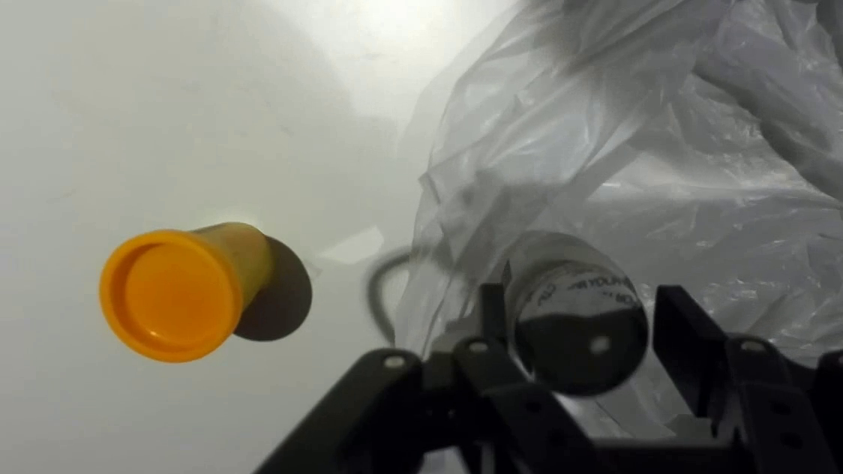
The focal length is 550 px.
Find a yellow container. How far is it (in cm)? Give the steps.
Pixel: (184, 278)
Endpoints: (181, 231), (195, 358)
Size in the image = √((195 - 181)² + (358 - 231)²) = 128 px
Real size ≈ 4.9 cm
Depth = focal length × real size / size in the image = 550 × 4.9 / 128 = 21.1 cm
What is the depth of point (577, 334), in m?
0.16
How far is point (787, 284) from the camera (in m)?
0.24
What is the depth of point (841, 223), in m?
0.24
